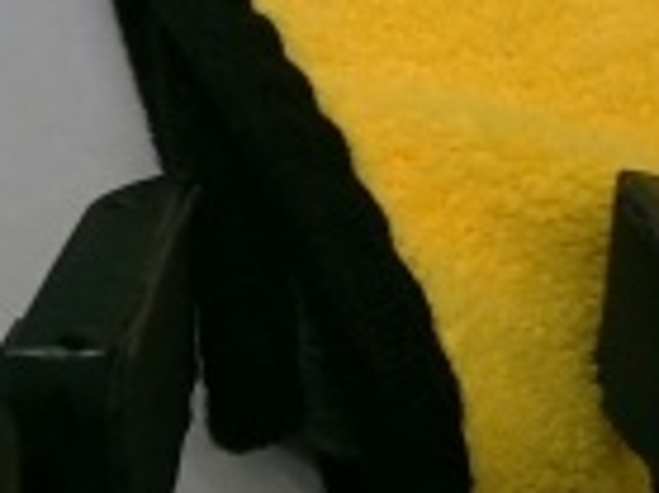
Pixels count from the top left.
From where the camera sits, does the spot at pixel column 158, row 35 lie nearer than the spot at pixel column 64, row 73? (Y/N) Y
Distance of the spot at pixel column 481, row 357 from the lens (centimetres)? Number only. 8.8
camera to the spot at pixel column 599, row 248 distance pls
Measure in centimetres. Number only. 9.4
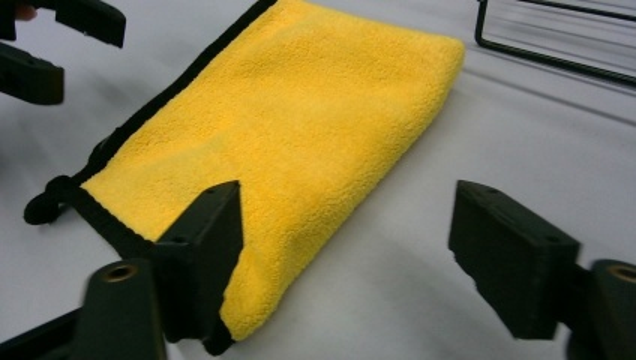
From where the camera sits, does the spot at pixel column 504, row 89 lie nearer than the spot at pixel column 225, row 317? (Y/N) N
Distance of the spot at pixel column 308, row 180 from the lens (centimetres)? Number only. 14.9
camera to the spot at pixel column 44, row 227 distance pls
Measure in centimetres. Number only. 19.8
